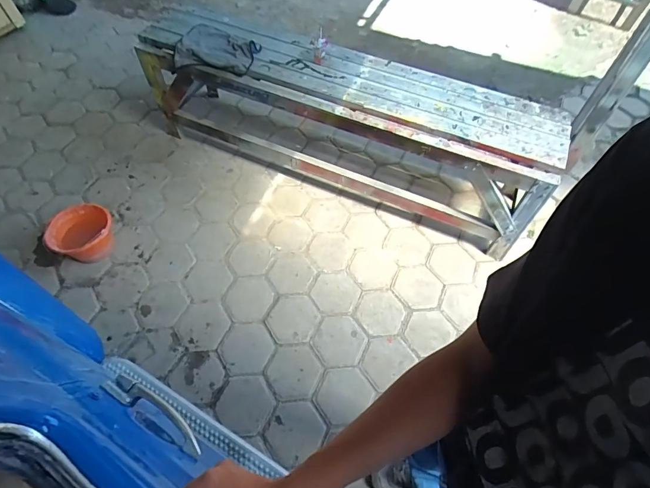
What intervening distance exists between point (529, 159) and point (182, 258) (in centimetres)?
141.7

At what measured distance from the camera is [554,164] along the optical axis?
1.23 meters

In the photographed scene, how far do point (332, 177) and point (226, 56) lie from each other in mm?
663

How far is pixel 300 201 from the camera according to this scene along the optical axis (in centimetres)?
185.9

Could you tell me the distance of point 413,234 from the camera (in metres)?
1.72

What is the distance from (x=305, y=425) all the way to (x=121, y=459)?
923 mm

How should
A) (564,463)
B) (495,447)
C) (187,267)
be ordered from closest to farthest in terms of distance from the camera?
(564,463) → (495,447) → (187,267)

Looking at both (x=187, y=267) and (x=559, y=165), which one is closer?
(x=559, y=165)

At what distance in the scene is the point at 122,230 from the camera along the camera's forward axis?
1.75 m

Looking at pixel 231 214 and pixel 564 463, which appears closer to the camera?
pixel 564 463

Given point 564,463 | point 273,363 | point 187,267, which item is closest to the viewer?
point 564,463

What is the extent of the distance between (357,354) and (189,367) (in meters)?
0.62

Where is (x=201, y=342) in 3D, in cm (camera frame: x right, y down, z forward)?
(-47.2, 37.5, 147.9)

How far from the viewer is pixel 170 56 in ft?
5.22

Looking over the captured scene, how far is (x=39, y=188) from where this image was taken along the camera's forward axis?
1838 millimetres

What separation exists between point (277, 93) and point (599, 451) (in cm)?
152.8

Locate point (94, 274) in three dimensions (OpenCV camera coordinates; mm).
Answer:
(-964, 126, 1628)

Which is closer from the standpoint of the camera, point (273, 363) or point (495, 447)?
point (495, 447)

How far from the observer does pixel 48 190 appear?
183.0 centimetres

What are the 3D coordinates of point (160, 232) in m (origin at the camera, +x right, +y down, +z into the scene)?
(-0.739, -0.054, 1.738)

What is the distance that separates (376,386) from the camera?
1.38m

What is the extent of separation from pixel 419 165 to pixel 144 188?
1349 millimetres

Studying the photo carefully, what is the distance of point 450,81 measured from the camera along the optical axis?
1.45 m
